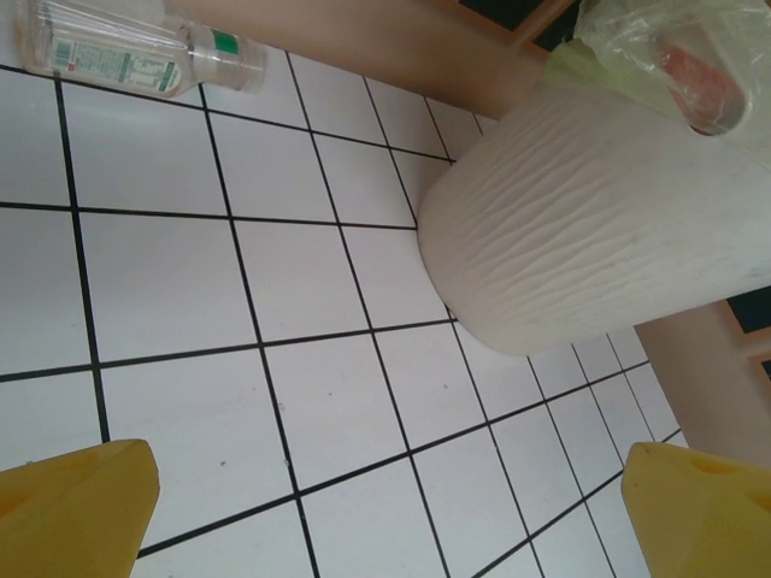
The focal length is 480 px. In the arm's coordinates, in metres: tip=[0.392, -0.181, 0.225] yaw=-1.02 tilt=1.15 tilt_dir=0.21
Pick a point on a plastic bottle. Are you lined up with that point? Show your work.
Plastic bottle: at (140, 47)
Spot straight below the gripper: (130, 544)
Gap right in the image: about -0.084 m (as if seen from straight overhead; perspective puts the point's pixel right of the landing spot)
Gap up in the image: about 0.285 m
Image right, in the arm's axes = (cos(yaw), sin(yaw)) = (cos(-1.02), sin(-1.02)) = (0.523, -0.852)
Image up, in the arm's axes = (-sin(yaw), cos(yaw)) = (0.852, 0.523)
Move = gap right * image right + gap up * image up = -0.084 * (0.523, -0.852) + 0.285 * (0.852, 0.523) = (0.199, 0.221) m
Goal = tip + move = (0.392, -0.181) + (0.199, 0.221) = (0.591, 0.040) m
Length of the move = sqrt(0.199^2 + 0.221^2) = 0.297 m
Lined up (within 0.02 m)? 0.297 >= 0.02, so no
